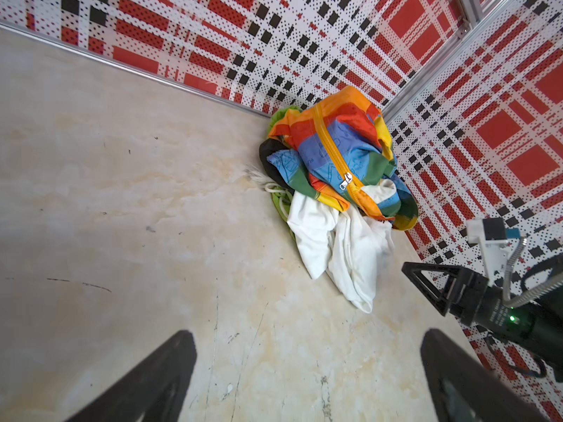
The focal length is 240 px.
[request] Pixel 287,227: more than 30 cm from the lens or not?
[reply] yes
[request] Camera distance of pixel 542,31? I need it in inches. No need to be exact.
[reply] 20 in
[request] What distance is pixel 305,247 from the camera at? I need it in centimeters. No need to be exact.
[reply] 39 cm
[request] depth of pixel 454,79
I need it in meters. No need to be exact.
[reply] 0.64 m
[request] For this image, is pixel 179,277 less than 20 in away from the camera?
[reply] yes
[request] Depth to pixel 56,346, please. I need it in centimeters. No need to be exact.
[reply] 21 cm
